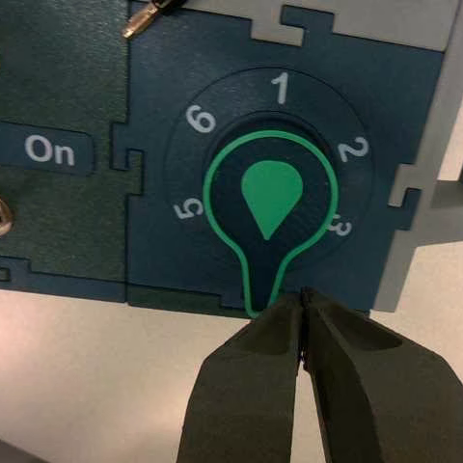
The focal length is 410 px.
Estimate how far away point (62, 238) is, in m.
0.153
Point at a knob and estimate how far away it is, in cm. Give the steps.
Pixel: (270, 199)
Edge pixels: (218, 236), (338, 185)
Apparent size = √((338 - 218)² + (236 - 185)²) = 130 px
Real size ≈ 4.1 cm
Depth = focal length × real size / apparent size = 410 × 4.1 / 130 = 12.9 cm
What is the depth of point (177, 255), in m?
0.156
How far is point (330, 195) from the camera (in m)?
0.127
